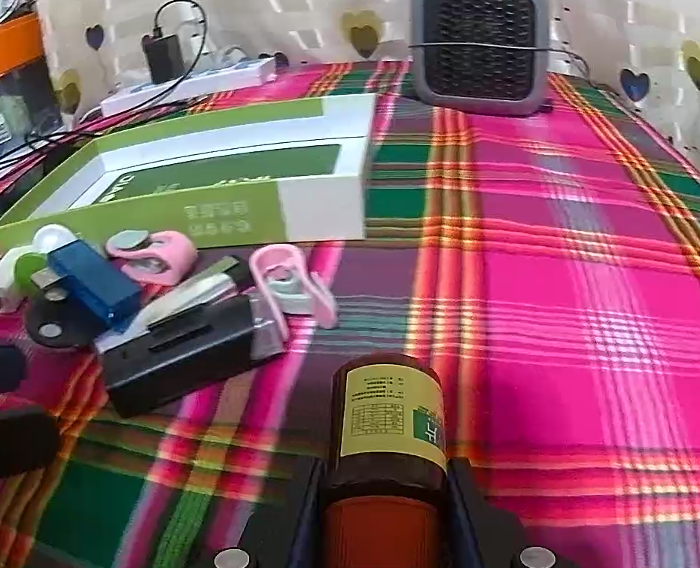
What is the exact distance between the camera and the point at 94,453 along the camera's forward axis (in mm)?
139

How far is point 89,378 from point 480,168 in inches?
9.79

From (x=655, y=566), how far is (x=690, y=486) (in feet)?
0.10

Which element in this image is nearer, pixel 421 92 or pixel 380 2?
pixel 421 92

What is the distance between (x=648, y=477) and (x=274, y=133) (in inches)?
12.55

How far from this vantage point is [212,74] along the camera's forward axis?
0.55 m

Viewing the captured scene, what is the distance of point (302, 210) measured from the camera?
21.4cm

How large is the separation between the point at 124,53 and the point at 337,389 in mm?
767

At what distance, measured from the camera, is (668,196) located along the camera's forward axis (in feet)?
0.83

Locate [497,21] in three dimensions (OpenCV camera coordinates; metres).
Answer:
(0.114, -0.219, 0.321)

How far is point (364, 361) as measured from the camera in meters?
0.12

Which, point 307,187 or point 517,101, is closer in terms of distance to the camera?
point 307,187

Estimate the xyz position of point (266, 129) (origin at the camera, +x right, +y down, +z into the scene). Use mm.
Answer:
(-64, -118, 335)

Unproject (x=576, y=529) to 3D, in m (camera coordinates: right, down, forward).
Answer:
(0.063, 0.066, 0.103)

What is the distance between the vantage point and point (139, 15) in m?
0.59

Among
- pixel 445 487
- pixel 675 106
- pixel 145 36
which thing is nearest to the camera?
pixel 445 487

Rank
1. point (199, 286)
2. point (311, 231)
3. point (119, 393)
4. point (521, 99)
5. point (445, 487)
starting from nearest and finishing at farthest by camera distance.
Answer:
point (445, 487) → point (119, 393) → point (199, 286) → point (311, 231) → point (521, 99)

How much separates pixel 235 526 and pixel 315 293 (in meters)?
0.09

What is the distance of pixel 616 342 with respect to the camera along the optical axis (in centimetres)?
15.7

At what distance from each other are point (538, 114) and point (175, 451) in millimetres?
397

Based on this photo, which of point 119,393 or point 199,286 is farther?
point 199,286

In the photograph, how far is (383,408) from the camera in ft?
0.34

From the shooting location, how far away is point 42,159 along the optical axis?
1.426 ft
